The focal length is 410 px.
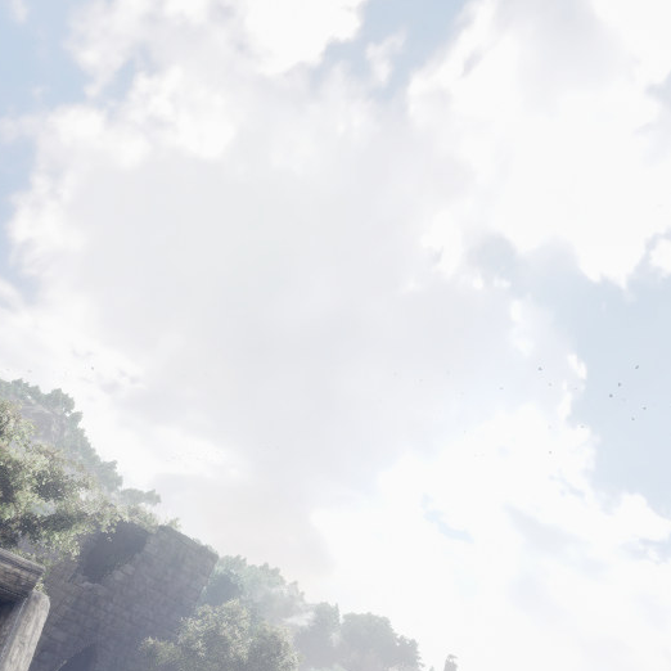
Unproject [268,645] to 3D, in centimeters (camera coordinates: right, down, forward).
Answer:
(-287, 1336, 1708)

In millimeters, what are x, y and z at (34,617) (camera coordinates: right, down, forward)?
(-3101, 2934, 4165)

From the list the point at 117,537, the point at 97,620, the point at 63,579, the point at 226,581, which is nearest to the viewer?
the point at 97,620

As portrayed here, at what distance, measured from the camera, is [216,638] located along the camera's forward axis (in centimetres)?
1700

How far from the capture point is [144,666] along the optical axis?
20.2 m

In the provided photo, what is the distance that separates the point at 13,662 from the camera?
3651 millimetres

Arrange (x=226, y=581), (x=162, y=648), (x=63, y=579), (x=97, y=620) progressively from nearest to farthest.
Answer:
(x=162, y=648) → (x=97, y=620) → (x=63, y=579) → (x=226, y=581)

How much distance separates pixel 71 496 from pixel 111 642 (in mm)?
10021

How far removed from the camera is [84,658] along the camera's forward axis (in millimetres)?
22912

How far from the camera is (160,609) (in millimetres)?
21385

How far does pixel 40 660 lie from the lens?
17600mm

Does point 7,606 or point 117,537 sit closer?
point 7,606

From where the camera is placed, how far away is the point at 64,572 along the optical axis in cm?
2197

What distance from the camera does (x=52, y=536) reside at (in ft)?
47.8

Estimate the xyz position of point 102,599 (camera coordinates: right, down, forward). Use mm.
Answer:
(-11390, 13043, 19756)

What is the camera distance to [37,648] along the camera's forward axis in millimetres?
17989

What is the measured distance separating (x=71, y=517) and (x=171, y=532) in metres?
10.2

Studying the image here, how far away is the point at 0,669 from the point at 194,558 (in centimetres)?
2284

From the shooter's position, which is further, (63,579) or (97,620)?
(63,579)

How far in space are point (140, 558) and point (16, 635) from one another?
68.8ft

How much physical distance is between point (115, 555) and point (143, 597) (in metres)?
5.34

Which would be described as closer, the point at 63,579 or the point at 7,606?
the point at 7,606

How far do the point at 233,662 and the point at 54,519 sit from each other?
8661 mm
